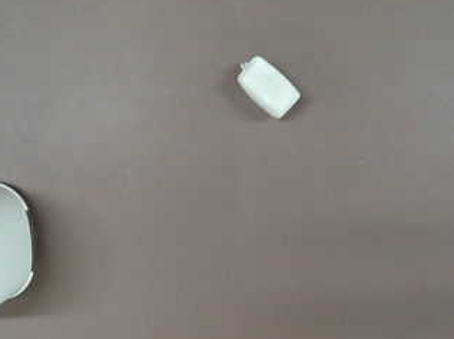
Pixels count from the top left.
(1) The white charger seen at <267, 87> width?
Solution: about 4.1 centimetres
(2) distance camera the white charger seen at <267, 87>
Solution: about 56.8 centimetres
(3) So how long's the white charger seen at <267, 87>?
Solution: about 6.8 centimetres
